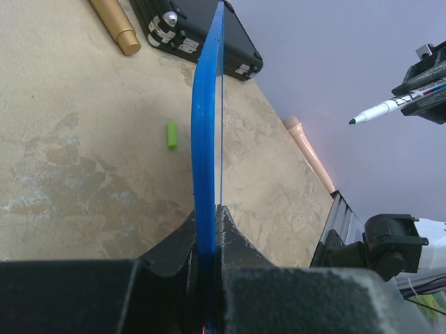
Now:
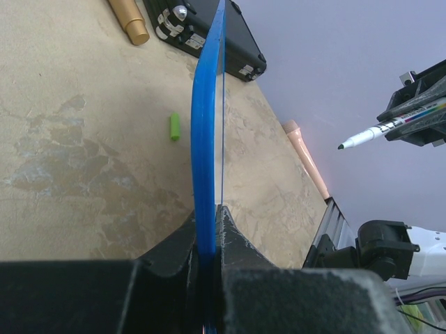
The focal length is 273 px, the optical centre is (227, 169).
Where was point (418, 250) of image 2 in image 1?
[427, 243]
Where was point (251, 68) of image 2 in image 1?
[248, 67]
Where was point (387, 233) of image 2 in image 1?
[394, 227]
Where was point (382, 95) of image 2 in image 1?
[383, 84]
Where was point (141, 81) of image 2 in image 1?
[135, 92]
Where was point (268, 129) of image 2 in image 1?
[269, 127]
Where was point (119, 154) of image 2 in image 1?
[116, 169]
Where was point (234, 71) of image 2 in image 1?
[230, 71]
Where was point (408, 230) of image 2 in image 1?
[416, 223]
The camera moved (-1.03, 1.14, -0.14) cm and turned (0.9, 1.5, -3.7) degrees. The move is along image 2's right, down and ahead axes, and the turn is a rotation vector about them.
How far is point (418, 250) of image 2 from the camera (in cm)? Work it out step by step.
Same point in image 1: (427, 243)
Lens distortion: small
Without the rotation = (427, 243) rotated by (-0.9, -1.5, 3.7) degrees = (412, 259)
Parallax in y = 259 - 250 = 9 px, too small to triangulate
Depth ≈ 39.2 cm
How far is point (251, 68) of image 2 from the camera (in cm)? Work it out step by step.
Same point in image 1: (248, 67)
Lens distortion: small
Without the rotation = (248, 67) rotated by (-0.9, -1.5, 3.7) degrees = (247, 73)
Parallax in y = 73 - 68 = 5 px, too small to triangulate
Depth ≈ 60.7 cm
